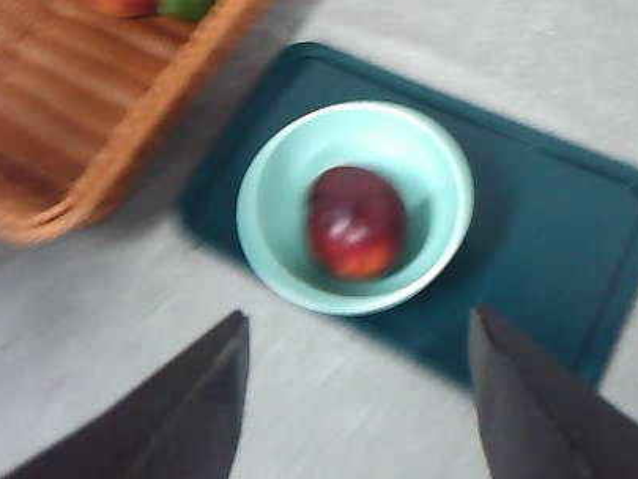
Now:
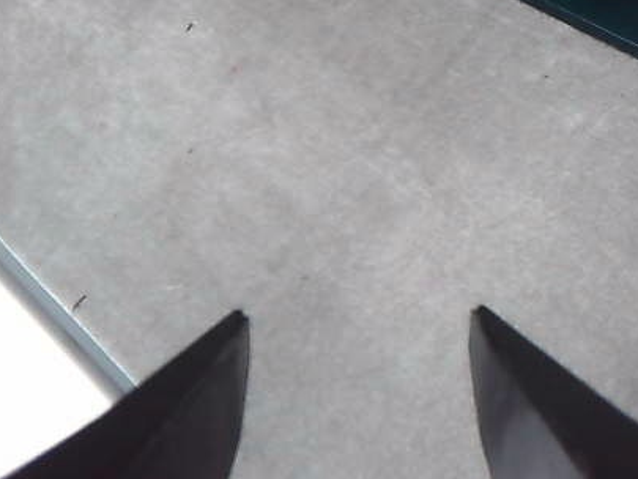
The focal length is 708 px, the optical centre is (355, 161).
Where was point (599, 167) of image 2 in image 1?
[374, 467]
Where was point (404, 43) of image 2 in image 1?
hidden
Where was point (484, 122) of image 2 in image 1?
[279, 430]
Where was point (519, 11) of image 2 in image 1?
[301, 320]
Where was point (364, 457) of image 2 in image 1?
out of view
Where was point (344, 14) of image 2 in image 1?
[152, 329]
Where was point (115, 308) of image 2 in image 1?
out of view
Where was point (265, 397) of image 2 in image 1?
out of view
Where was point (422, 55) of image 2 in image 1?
hidden
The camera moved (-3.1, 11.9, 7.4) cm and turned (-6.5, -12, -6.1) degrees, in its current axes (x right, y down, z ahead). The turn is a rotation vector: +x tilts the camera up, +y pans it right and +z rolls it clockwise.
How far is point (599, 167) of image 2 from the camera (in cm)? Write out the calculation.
In image 1: (374, 467)
Lens distortion: small
With the camera's turn undone = (374, 467) rotated by (6.5, 12, 6.1) degrees = (493, 389)
Parallax in y = 389 - 167 = 222 px
Pixels from centre = 389 - 161 = 228 px
Depth = (focal length × move down - pixels from centre × move ahead) / parallax = (708 × 11.9 - 228 × 7.4) / 222 = (8425.2 - 1687.2) / 222 = 6738 / 222 = 30.4 cm
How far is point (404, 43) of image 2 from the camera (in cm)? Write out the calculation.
In image 1: hidden, so can't triangulate
Depth ≈ 35.5 cm
